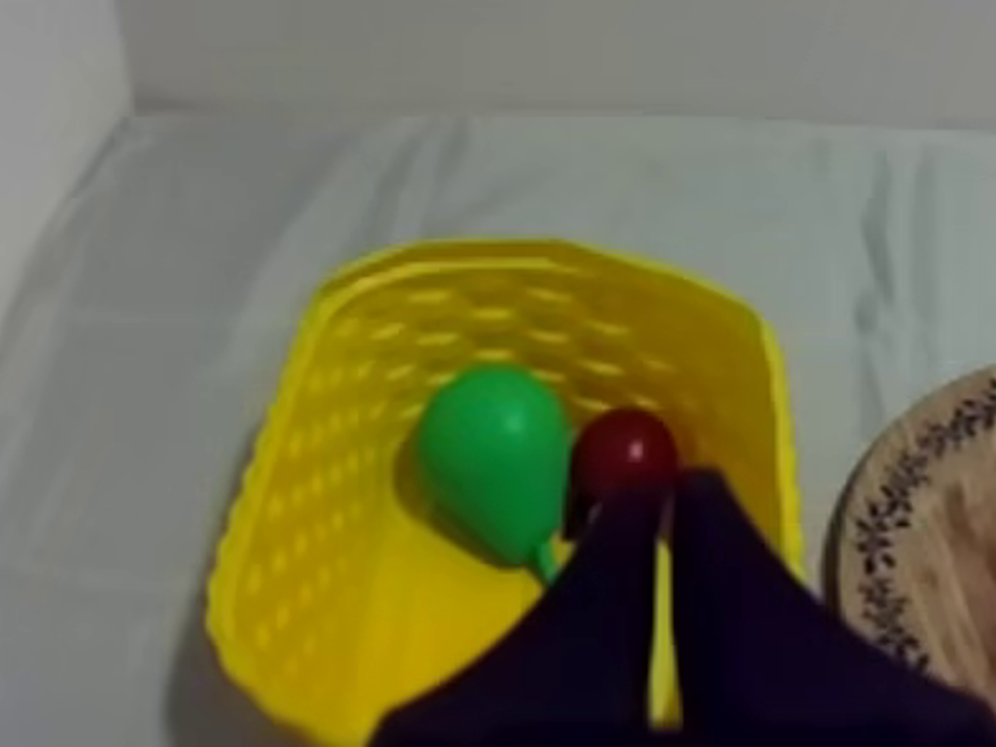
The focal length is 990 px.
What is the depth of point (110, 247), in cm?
59.2
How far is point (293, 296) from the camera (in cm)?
56.1
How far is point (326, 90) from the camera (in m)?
0.735
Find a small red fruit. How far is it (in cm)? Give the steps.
Position in the image: (618, 458)
Edge pixels: (570, 486), (670, 430)
Size in pixels = sqrt((670 - 570)^2 + (486 - 430)^2) = 115 px
True size: about 5.1 cm
Distance = focal length * true size / size in pixels = 990 * 5.1 / 115 = 43.9 cm
